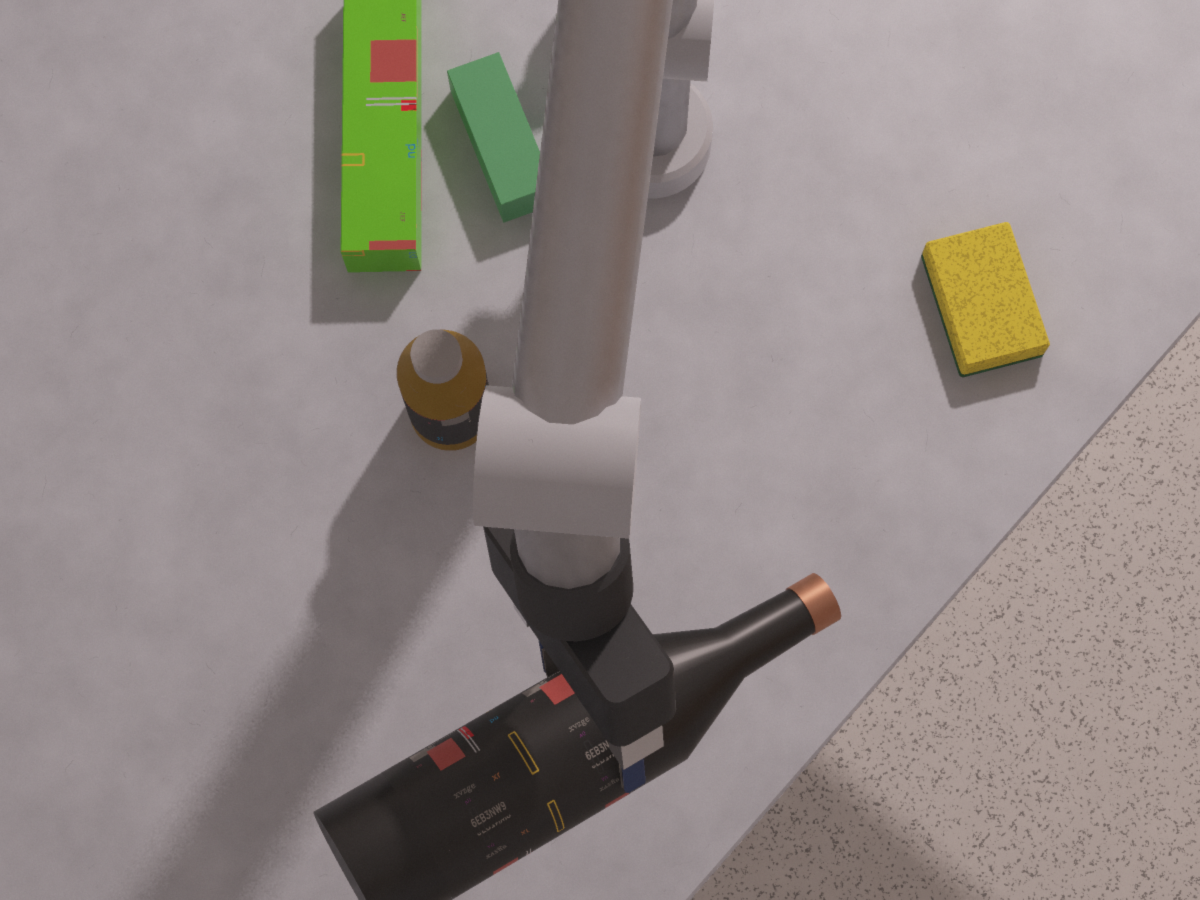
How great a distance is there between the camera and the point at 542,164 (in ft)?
2.95

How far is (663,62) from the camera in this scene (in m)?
0.90

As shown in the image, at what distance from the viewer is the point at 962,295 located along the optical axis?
1.39 metres

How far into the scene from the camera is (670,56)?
125.3cm

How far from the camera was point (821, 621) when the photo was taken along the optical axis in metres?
1.18

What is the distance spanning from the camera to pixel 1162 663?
6.878ft

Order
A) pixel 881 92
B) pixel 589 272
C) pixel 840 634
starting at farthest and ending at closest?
pixel 881 92
pixel 840 634
pixel 589 272

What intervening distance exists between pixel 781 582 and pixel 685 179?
274mm

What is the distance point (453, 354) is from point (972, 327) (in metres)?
0.34

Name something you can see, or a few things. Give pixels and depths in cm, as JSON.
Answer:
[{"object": "bottle", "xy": [541, 763], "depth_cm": 111.0}, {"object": "sponge", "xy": [984, 299], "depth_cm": 139.3}]

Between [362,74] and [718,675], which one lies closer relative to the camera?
[718,675]

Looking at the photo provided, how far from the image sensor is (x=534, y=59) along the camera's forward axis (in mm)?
1465

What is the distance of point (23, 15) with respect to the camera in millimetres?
1477

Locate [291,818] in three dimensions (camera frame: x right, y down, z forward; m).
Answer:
(-0.192, 0.229, 1.335)

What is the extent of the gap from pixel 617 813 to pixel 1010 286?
423 millimetres

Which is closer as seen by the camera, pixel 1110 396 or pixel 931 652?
pixel 1110 396

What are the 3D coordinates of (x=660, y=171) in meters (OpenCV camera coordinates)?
(0.040, -0.182, 1.406)

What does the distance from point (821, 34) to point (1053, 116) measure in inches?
6.56
